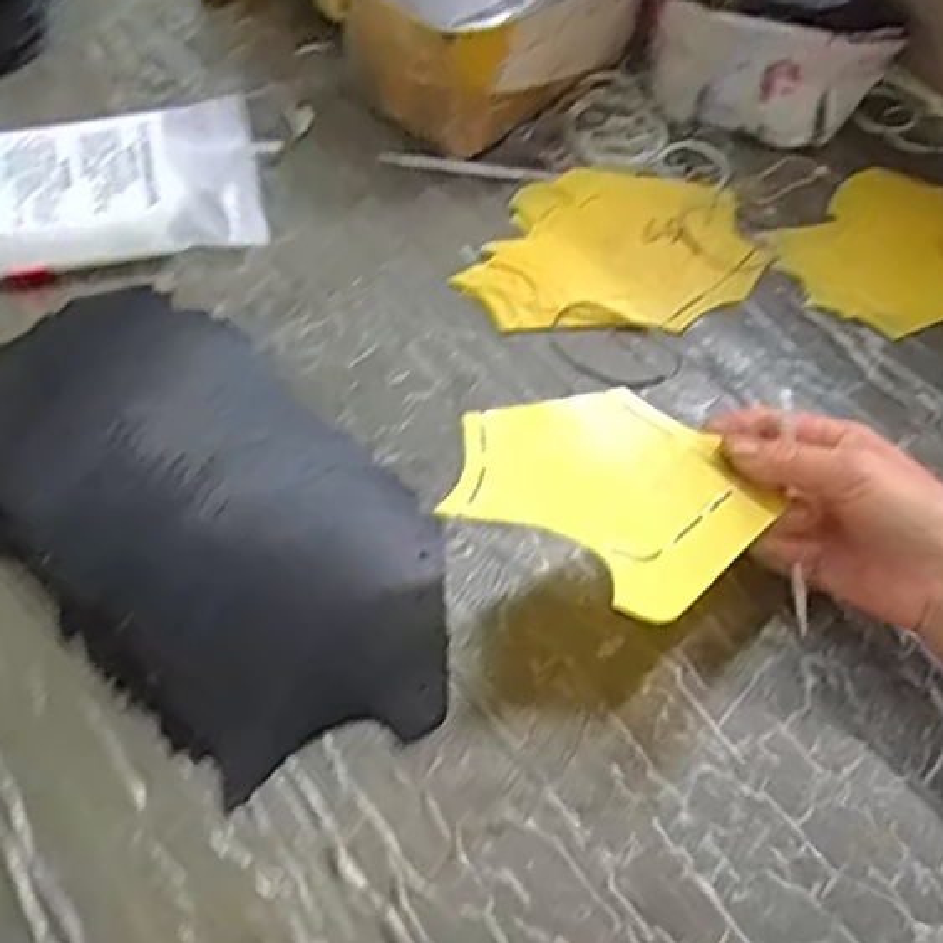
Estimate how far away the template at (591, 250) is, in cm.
60.1
